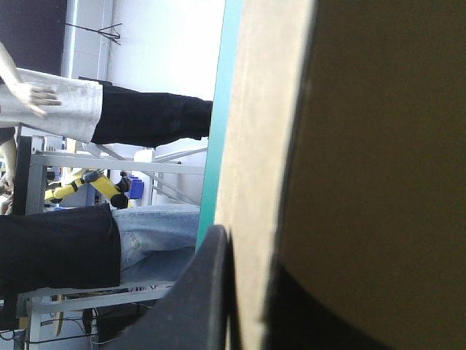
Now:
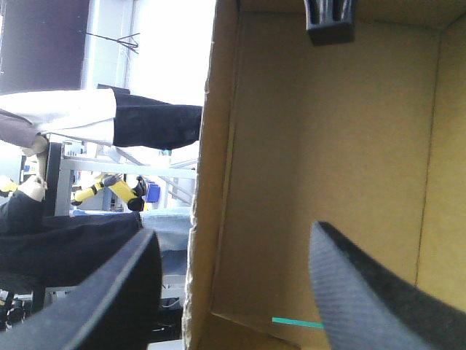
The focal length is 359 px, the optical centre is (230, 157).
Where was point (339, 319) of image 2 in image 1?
on the gripper
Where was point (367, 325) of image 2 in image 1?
on the gripper
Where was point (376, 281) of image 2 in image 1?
on the gripper
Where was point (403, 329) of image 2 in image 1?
on the gripper
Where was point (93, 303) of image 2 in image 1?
on the gripper
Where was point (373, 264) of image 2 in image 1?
on the gripper
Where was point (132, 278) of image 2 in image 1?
on the gripper
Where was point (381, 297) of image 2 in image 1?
on the gripper
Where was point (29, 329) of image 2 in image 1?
on the gripper
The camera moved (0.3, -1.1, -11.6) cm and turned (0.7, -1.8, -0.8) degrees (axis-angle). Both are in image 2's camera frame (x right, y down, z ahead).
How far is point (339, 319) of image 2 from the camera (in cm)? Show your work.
Same point in image 1: it moves with the camera, so can't triangulate
Depth ≈ 9.3 cm
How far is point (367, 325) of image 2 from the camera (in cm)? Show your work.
Same point in image 1: it moves with the camera, so can't triangulate
Depth ≈ 7.5 cm
